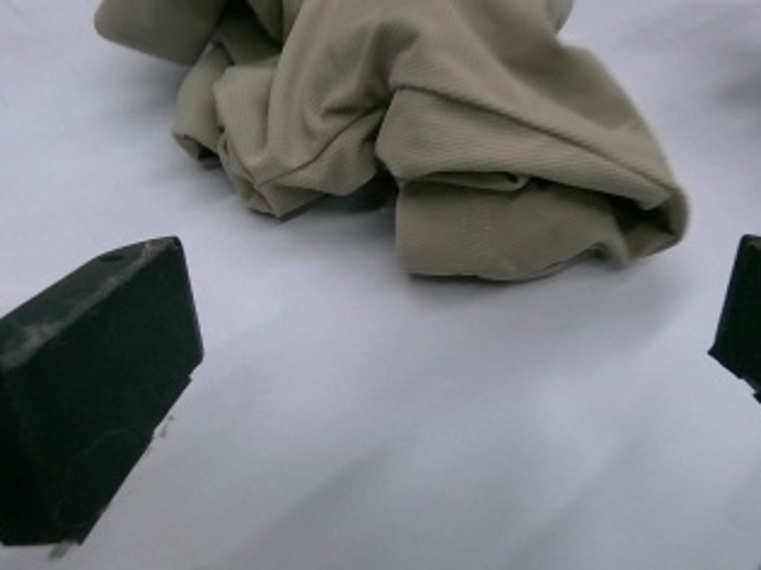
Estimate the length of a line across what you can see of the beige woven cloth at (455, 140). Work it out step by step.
Actual span: about 15.7 cm
Opposite edges: (179, 140), (655, 140)
Apparent span = 655 - 179 = 476 px
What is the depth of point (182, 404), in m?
0.130
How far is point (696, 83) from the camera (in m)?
0.270
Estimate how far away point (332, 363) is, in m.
0.142
